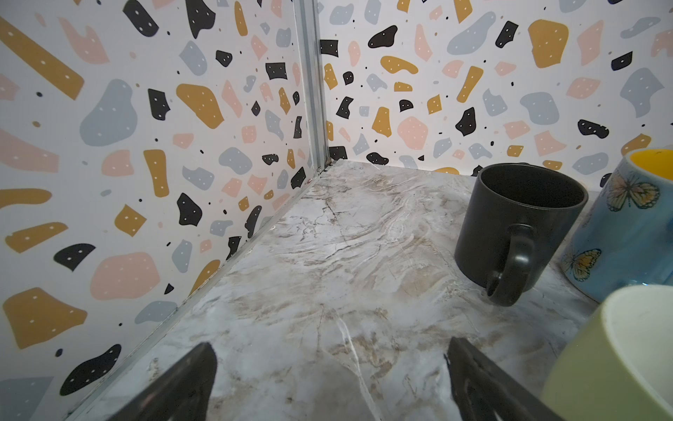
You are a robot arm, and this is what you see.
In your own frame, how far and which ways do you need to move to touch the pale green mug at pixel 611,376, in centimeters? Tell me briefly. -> I'd say 11.5 centimetres to the right, 0.8 centimetres down and 0.3 centimetres back.
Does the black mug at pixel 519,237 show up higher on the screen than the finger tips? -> Yes.
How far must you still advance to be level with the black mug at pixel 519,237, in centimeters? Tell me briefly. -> Estimated 9.7 centimetres.
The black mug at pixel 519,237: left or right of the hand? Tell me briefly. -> right
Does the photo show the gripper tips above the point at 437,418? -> Yes.
